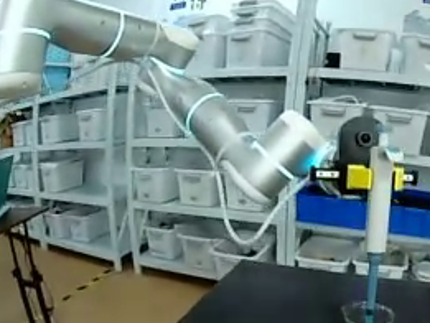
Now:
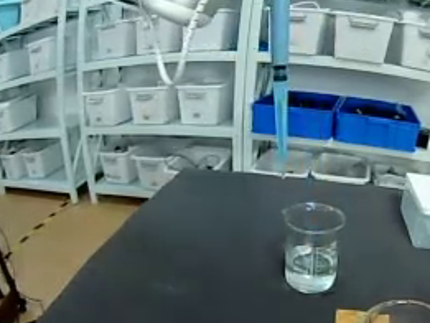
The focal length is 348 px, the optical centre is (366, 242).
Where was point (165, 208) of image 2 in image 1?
[228, 298]
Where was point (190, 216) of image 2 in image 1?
[254, 305]
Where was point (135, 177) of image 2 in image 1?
[180, 254]
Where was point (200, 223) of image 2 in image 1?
[263, 312]
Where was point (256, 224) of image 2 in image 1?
[313, 316]
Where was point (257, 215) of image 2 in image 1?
[314, 307]
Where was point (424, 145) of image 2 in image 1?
out of view
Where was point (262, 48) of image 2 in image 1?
hidden
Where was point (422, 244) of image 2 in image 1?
out of view
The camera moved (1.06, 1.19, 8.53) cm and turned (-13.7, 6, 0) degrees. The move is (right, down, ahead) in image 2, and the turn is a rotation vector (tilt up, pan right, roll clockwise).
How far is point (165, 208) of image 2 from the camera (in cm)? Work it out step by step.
Match in image 1: (228, 298)
Lens distortion: too large to triangulate
Estimated depth ≈ 48.6 cm
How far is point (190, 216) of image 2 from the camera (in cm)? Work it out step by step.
Match in image 1: (254, 305)
Lens distortion: too large to triangulate
Estimated depth ≈ 47.7 cm
